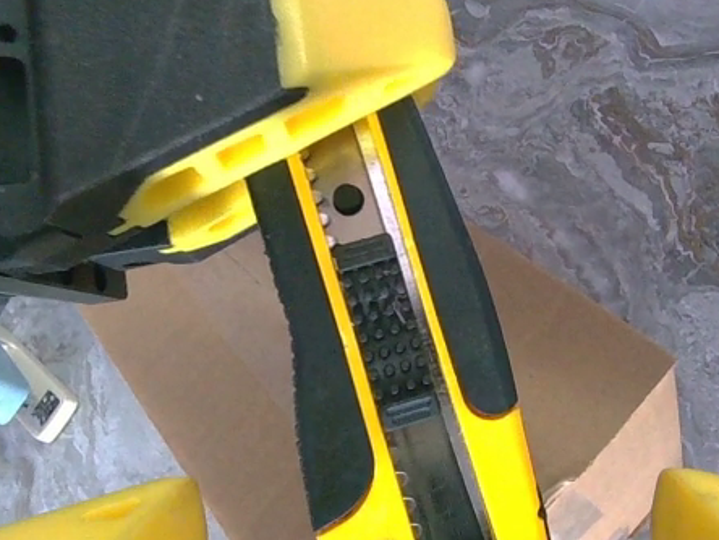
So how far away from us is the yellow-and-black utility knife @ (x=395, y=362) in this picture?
10.5 cm
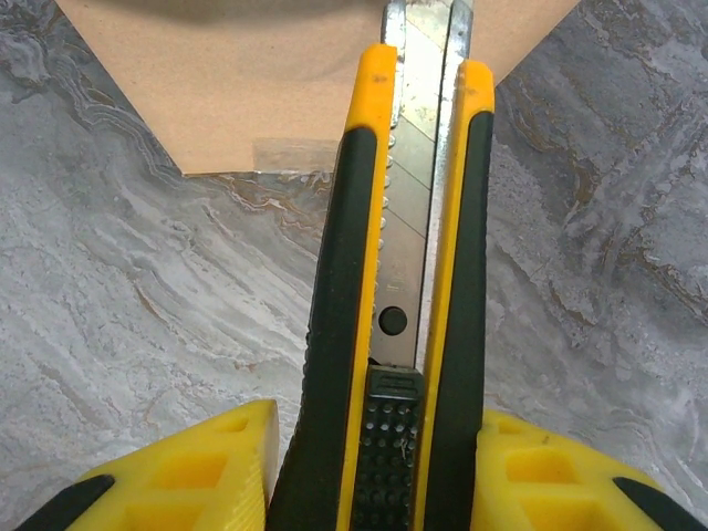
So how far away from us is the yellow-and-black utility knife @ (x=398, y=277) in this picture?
8.0 cm
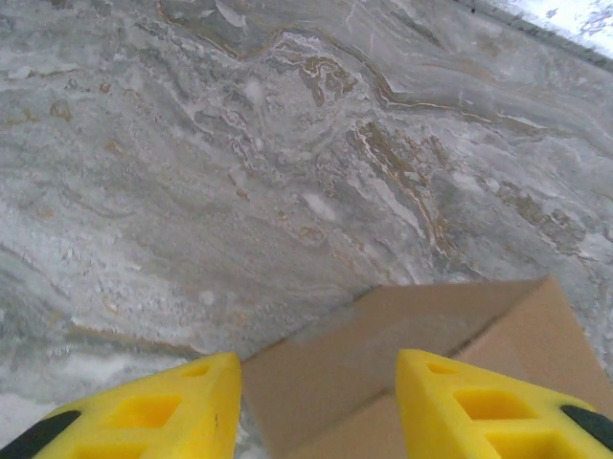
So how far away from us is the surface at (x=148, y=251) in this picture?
26.5 cm
